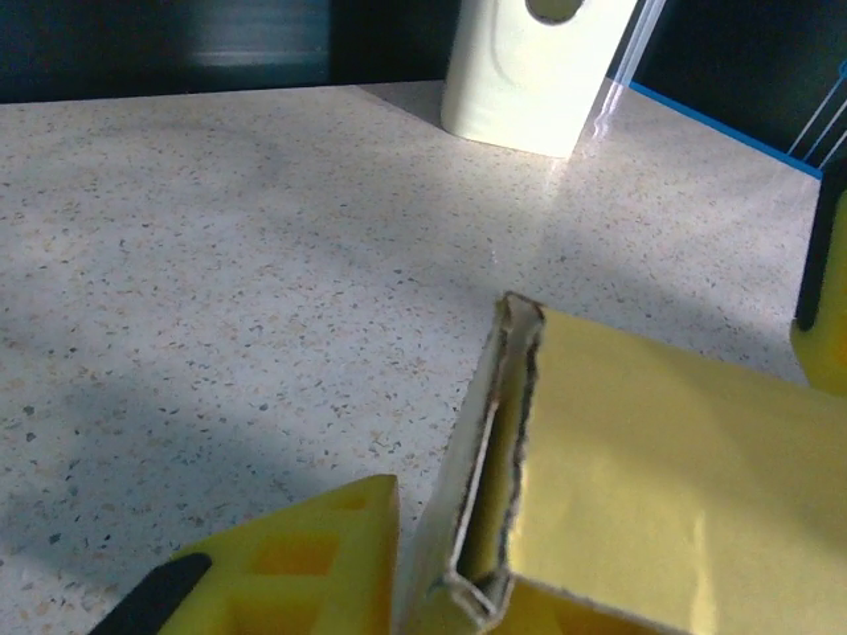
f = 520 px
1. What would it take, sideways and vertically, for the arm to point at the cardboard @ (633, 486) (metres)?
right by 0.019; up by 0.037
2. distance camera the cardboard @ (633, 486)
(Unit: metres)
0.048
